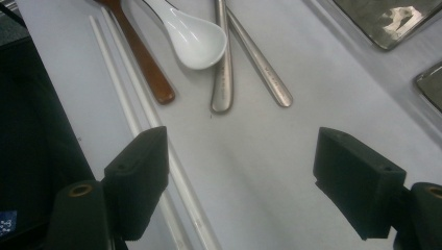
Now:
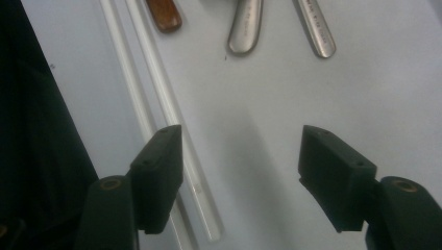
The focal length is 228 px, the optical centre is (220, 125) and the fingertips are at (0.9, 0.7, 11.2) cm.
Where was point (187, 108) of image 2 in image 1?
[184, 158]
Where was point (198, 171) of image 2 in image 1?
[198, 207]
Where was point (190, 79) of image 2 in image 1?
[185, 136]
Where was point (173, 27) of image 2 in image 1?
[169, 99]
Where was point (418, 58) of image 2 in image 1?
[358, 98]
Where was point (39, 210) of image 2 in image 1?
out of view
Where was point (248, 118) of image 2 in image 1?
[234, 160]
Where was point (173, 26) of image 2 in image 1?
[169, 99]
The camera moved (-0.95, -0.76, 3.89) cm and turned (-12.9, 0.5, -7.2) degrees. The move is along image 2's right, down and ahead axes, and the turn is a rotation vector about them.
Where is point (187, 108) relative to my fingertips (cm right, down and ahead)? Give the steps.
In image 1: (184, 158)
Lens distortion: small
Corrected for the turn = (184, 158) rotated by (12.9, -0.5, 7.2) degrees = (182, 102)
Parallax in y = 102 - 108 = -6 px, too small to triangulate
Depth ~ 14.1 cm
Right of the camera = (x - centre x) * depth / focal length = (187 - 220) * 14.1 / 228 = -2.0 cm
Down from the camera = (y - centre y) * depth / focal length = (108 - 125) * 14.1 / 228 = -1.1 cm
From the fingertips = (right, down, depth) - fingertips = (-2.0, -1.1, 14.1) - (0.9, 0.7, 11.2) = (-2.9, -1.8, 2.9) cm
Between the fingers? no
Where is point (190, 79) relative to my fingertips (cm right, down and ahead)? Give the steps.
In image 1: (185, 136)
Lens distortion: small
Corrected for the turn = (185, 136) rotated by (12.9, -0.5, 7.2) degrees = (184, 80)
Parallax in x = 184 - 190 = -6 px, too small to triangulate
Depth ~ 14.2 cm
Right of the camera = (x - centre x) * depth / focal length = (190 - 220) * 14.2 / 228 = -1.9 cm
Down from the camera = (y - centre y) * depth / focal length = (79 - 125) * 14.2 / 228 = -2.9 cm
From the fingertips = (right, down, depth) - fingertips = (-1.9, -2.9, 14.2) - (0.9, 0.7, 11.2) = (-2.8, -3.6, 3.0) cm
Between the fingers? no
